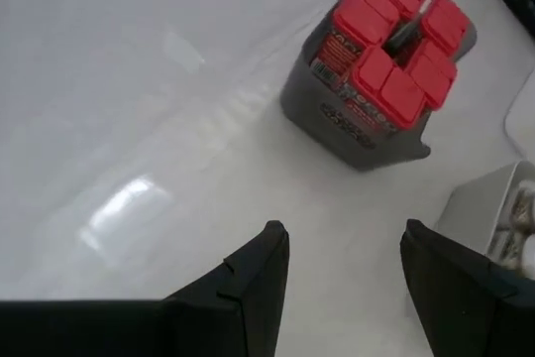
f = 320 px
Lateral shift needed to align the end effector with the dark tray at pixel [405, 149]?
66 mm to the right to line up with the dark tray at pixel [405, 149].

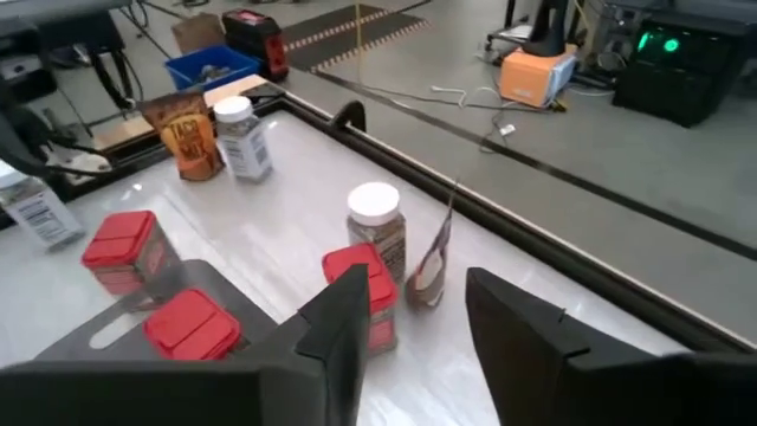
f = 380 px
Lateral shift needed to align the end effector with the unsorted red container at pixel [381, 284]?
12 mm to the left to line up with the unsorted red container at pixel [381, 284].

